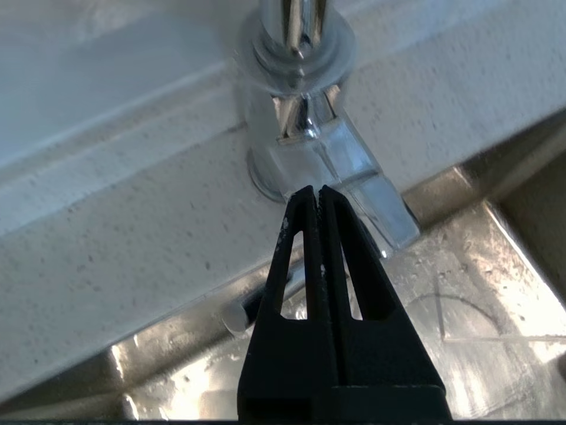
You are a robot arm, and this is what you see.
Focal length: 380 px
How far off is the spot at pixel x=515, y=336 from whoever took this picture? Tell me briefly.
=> The camera is 411 mm from the spot at pixel x=515, y=336.
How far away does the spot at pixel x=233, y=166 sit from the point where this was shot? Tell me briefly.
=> The depth is 269 mm.
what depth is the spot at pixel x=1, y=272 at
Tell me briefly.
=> Estimated at 257 mm.
